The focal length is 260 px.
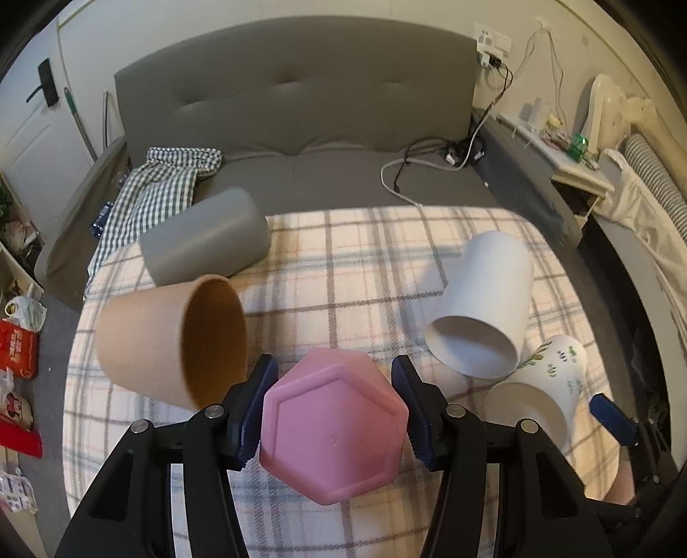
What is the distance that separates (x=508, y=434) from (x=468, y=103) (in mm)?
931

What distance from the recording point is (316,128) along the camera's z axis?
0.67m

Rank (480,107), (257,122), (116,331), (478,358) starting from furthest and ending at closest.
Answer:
(480,107) → (257,122) → (478,358) → (116,331)

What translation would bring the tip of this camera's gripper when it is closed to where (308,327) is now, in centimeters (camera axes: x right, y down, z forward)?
(-1.9, -0.9, 7.4)

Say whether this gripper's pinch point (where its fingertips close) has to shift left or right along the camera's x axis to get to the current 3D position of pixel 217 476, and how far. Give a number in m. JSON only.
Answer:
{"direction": "left", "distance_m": 0.028}

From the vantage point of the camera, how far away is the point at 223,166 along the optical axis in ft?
2.25

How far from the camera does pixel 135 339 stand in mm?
113

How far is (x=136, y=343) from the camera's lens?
11.2 cm

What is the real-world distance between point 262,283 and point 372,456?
0.18 m

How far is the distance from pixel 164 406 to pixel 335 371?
169 mm

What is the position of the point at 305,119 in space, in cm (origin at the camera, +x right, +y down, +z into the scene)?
(-8.5, -50.9, 64.7)

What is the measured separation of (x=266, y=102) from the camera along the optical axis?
1.940ft

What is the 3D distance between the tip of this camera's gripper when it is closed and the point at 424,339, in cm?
9.9

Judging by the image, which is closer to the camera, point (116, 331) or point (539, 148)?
point (116, 331)

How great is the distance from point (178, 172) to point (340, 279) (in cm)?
70.2

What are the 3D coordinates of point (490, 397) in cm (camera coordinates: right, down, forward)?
(11.2, 7.4, 15.4)

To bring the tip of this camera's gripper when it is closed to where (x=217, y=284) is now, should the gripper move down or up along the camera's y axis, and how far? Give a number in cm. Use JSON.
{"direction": "up", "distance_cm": 4.1}

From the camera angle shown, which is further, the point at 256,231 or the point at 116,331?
the point at 256,231

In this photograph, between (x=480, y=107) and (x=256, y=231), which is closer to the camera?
(x=256, y=231)

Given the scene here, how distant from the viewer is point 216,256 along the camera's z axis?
186 mm

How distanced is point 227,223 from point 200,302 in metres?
0.06

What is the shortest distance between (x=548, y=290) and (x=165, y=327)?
34.4 centimetres

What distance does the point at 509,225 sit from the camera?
276 mm

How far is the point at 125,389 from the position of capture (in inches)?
6.52

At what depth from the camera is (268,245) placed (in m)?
0.22

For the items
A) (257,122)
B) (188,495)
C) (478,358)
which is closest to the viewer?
(188,495)

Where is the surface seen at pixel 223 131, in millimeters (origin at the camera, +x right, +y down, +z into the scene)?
(-334, -491, 635)
